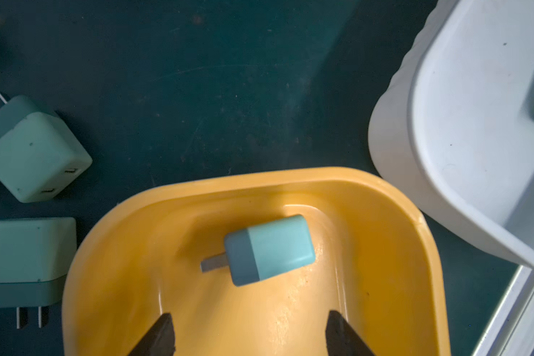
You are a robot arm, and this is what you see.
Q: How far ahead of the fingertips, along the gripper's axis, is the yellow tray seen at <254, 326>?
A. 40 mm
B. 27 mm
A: A. 40 mm
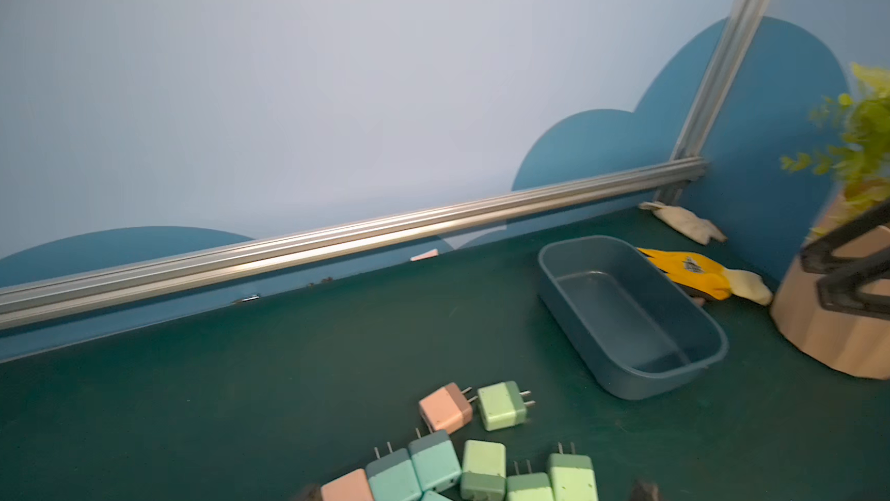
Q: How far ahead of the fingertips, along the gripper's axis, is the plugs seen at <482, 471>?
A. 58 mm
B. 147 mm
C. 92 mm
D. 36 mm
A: B. 147 mm
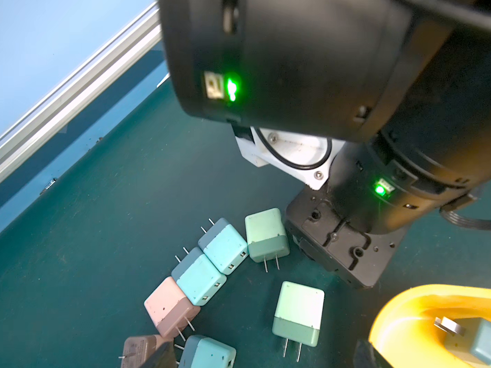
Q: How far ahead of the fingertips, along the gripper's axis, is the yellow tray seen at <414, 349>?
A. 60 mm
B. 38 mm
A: A. 60 mm
